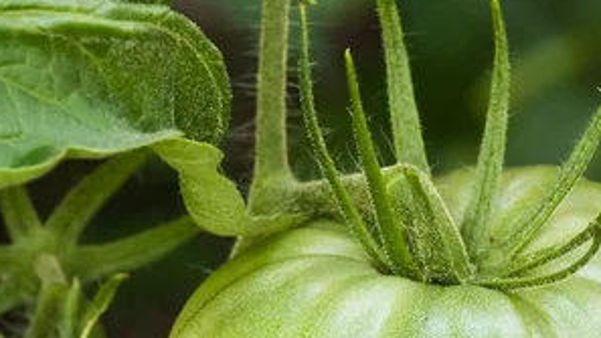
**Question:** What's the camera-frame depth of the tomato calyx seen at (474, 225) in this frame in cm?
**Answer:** 34.4 cm

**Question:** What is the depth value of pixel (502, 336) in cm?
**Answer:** 32.6 cm

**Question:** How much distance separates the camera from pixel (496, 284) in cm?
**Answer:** 33.3 cm

